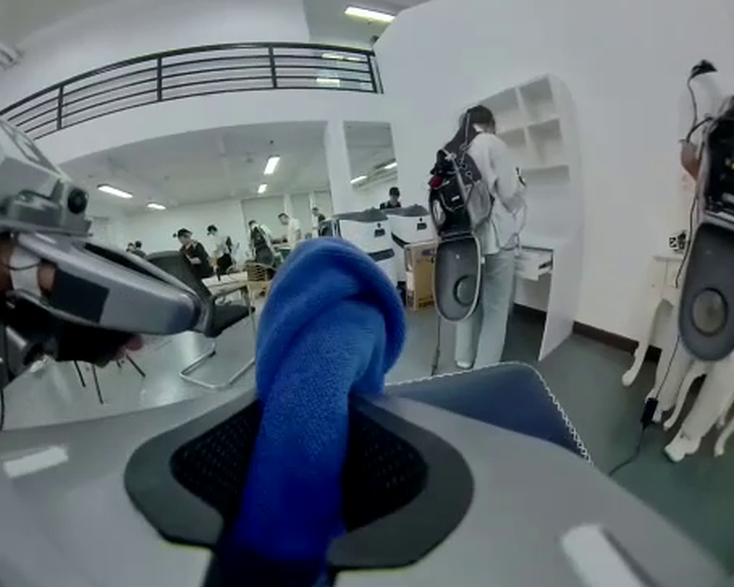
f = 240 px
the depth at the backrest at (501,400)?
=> 0.3 meters
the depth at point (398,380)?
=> 1.5 meters
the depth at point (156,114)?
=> 1.7 meters
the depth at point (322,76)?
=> 2.6 meters
